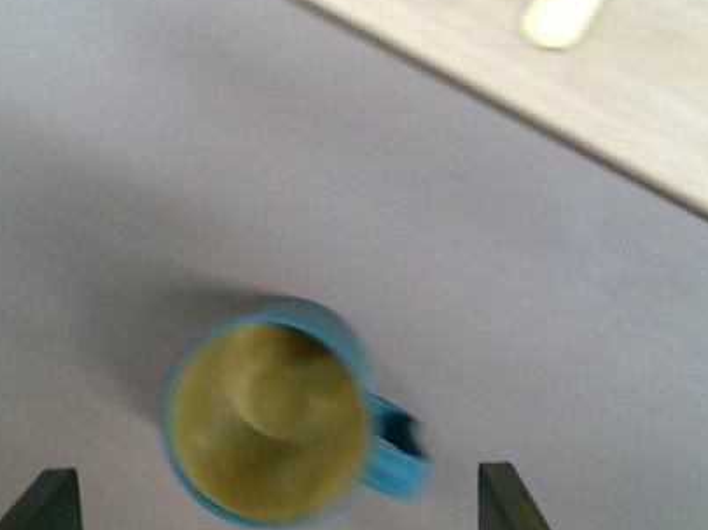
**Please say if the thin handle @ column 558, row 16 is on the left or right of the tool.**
right

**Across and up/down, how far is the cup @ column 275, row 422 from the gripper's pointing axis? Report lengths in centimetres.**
left by 1.4 cm, down by 5.9 cm

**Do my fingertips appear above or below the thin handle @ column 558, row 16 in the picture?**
below

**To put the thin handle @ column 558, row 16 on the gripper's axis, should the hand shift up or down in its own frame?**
up

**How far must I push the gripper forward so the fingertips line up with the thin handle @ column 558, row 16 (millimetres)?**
175 mm

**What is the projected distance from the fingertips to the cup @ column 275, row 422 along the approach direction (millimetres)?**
174 mm

